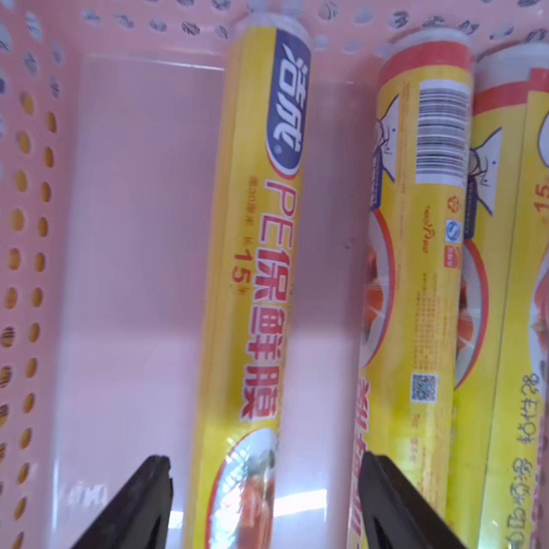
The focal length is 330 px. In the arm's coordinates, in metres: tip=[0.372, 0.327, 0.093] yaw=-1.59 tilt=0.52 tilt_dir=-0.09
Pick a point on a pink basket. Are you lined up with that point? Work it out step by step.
Pink basket: pixel (103, 80)
Where the gripper would land: (259, 427)
Offset right in the picture ≈ -0.081 m
Offset up in the picture ≈ 0.152 m
Picture right, in the arm's axes = (cos(yaw), sin(yaw)) = (cos(-1.59), sin(-1.59)) = (-0.019, -1.000)
Picture up, in the arm's axes = (-sin(yaw), cos(yaw)) = (1.000, -0.019)
Move = offset right * picture right + offset up * picture up = -0.081 * (-0.019, -1.000) + 0.152 * (1.000, -0.019) = (0.154, 0.078) m
New position = tip + move = (0.372, 0.327) + (0.154, 0.078) = (0.526, 0.405) m
Length of the move = sqrt(0.154^2 + 0.078^2) = 0.173 m
Lined up (within 0.02 m)? 0.173 >= 0.02, so no
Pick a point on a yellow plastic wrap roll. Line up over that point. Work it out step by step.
Yellow plastic wrap roll: pixel (257, 193)
Where the gripper would land: (259, 427)
Offset right in the picture ≈ -0.003 m
Offset up in the picture ≈ 0.090 m
Picture right, in the arm's axes = (cos(yaw), sin(yaw)) = (cos(-1.59), sin(-1.59)) = (-0.019, -1.000)
Picture up, in the arm's axes = (-sin(yaw), cos(yaw)) = (1.000, -0.019)
Move = offset right * picture right + offset up * picture up = -0.003 * (-0.019, -1.000) + 0.090 * (1.000, -0.019) = (0.090, 0.001) m
New position = tip + move = (0.372, 0.327) + (0.090, 0.001) = (0.462, 0.328) m
Length of the move = sqrt(0.090^2 + 0.001^2) = 0.090 m
Already lined up (within 0.02 m)? 0.090 >= 0.02, so no
